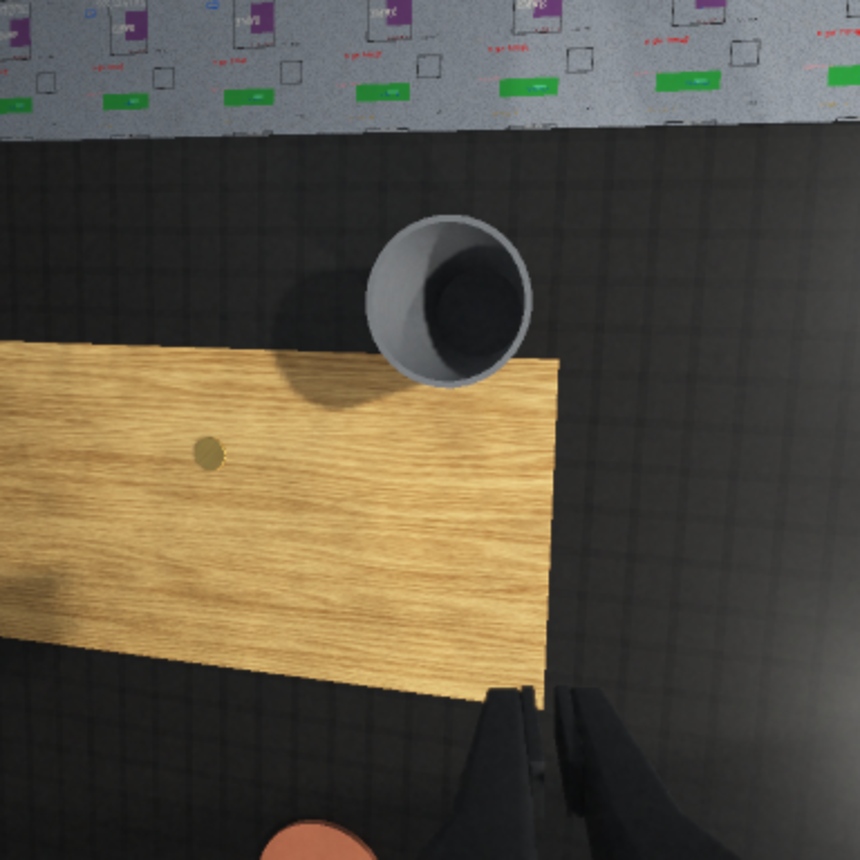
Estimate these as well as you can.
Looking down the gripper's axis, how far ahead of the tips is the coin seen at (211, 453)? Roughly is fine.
30 centimeters
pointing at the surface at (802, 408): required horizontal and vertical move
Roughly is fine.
15 centimeters right, 1 centimeter up
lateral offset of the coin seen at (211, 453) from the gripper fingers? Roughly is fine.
17 centimeters left
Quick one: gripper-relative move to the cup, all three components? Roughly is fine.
3 centimeters left, 6 centimeters up, 28 centimeters forward
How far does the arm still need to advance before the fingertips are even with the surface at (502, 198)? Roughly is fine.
29 centimeters
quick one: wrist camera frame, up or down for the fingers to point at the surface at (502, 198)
up
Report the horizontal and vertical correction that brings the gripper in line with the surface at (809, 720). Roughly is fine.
16 centimeters right, 16 centimeters down
